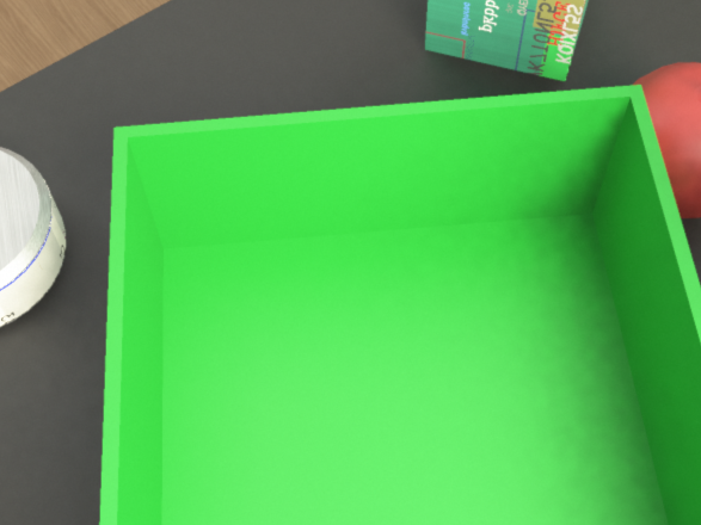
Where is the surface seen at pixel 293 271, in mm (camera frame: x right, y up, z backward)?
(-26, -4, -478)

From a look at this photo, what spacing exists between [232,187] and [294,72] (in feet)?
0.378

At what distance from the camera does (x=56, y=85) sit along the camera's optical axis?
539mm

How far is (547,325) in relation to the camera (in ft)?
1.515

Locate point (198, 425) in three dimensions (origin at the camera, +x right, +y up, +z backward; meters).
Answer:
(-0.063, -0.067, -0.441)

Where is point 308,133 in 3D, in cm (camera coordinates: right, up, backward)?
(-1.7, 5.1, -42.1)

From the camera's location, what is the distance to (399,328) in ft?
1.516

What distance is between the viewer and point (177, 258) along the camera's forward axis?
482 millimetres

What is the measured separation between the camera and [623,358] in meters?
0.453

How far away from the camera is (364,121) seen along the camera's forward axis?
417mm

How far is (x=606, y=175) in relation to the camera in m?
0.463

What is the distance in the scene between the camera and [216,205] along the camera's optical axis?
459 millimetres

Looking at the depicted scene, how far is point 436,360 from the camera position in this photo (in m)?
0.454
